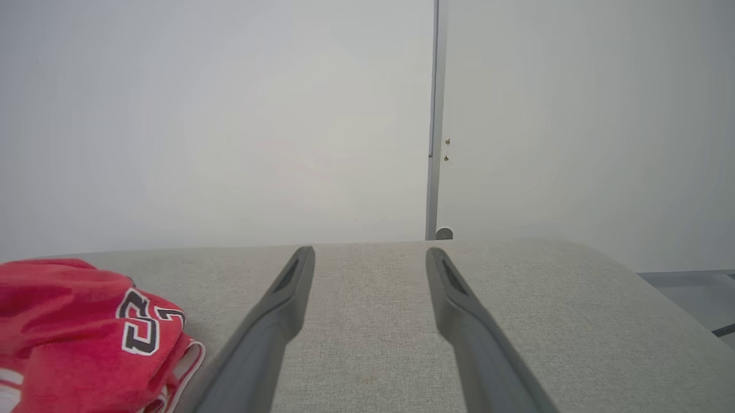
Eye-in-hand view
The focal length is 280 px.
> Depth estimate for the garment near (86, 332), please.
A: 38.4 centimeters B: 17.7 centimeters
B
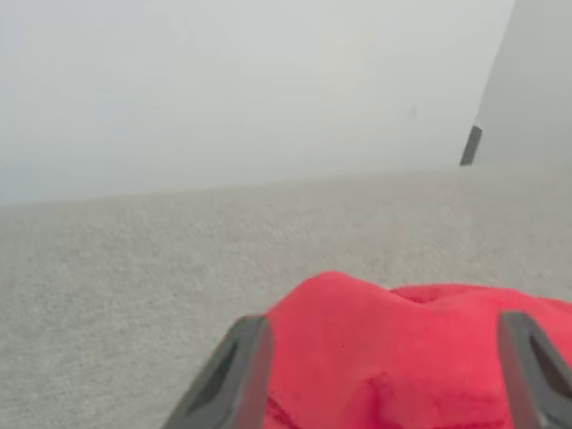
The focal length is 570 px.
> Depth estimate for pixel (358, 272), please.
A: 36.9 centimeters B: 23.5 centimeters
A
